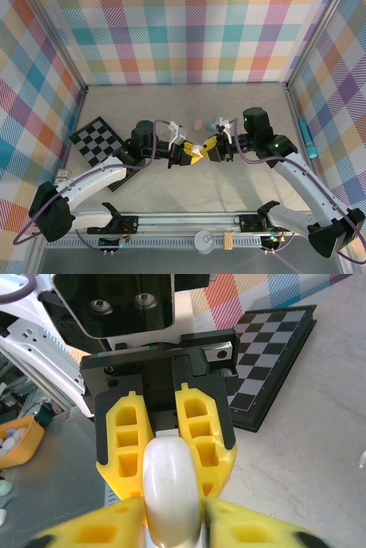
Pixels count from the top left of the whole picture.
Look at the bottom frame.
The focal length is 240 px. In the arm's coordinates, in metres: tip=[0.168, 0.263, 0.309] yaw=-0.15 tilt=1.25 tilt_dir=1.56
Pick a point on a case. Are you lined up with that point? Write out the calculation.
Case: pixel (169, 485)
Going straight down, the gripper lands at: (173, 509)
Gap right in the picture ≈ 0.004 m
Gap up in the picture ≈ 0.002 m
Picture right, in the arm's axes = (cos(yaw), sin(yaw)) = (cos(-0.15), sin(-0.15)) = (0.989, -0.149)
Picture up, in the arm's axes = (-sin(yaw), cos(yaw)) = (0.149, 0.989)
Move = gap right · picture right + gap up · picture up = 0.004 · (0.989, -0.149) + 0.002 · (0.149, 0.989) = (0.004, 0.001) m
Goal = tip + move = (0.168, 0.263) + (0.004, 0.001) = (0.172, 0.264) m
Distance to move = √(0.004² + 0.001²) = 0.004 m
Lined up (within 0.02 m)? 0.004 < 0.02, so yes
